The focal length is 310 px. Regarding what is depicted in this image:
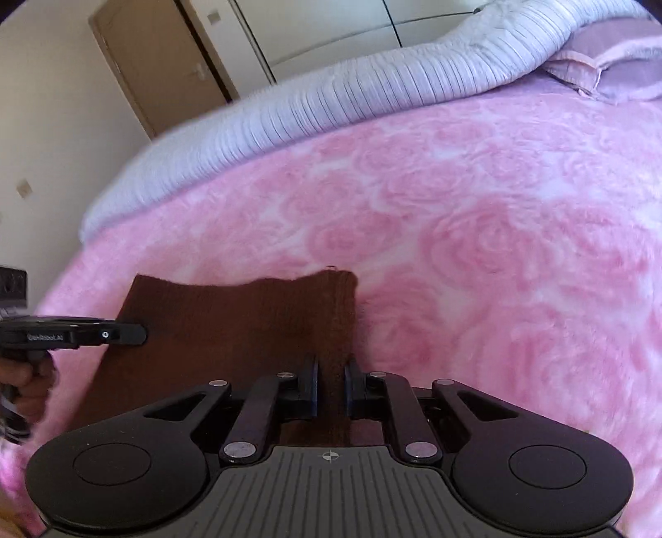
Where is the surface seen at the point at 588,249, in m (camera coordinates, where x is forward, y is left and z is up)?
(0.157, -0.178, 0.026)

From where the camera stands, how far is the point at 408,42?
127.9 centimetres

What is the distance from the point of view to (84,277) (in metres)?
0.584

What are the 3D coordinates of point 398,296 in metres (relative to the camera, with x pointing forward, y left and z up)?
(0.200, -0.044, -0.006)

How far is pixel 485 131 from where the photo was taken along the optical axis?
1.062 ft

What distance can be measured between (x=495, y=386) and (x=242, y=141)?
0.614 meters

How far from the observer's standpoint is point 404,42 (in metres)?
1.285

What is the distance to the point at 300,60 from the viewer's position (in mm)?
1495

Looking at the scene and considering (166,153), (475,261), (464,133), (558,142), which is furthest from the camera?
(166,153)

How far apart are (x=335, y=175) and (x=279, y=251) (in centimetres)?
14.6

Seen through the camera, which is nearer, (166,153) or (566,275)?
(566,275)

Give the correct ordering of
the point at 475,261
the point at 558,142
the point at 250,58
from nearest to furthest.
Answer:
1. the point at 475,261
2. the point at 558,142
3. the point at 250,58

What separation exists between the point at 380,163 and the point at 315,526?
1.218ft

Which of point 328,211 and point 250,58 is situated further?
point 250,58

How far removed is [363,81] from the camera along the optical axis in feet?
1.454

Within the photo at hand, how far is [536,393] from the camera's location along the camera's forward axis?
122 mm

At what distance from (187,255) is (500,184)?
38.2 centimetres

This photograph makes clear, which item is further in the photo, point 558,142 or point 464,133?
point 464,133

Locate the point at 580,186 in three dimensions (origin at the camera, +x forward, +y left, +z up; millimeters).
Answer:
(198, -223, 91)

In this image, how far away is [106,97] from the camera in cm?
151.8

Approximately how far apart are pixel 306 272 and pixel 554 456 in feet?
0.739

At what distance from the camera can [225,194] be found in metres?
0.499

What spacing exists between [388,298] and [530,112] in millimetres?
387
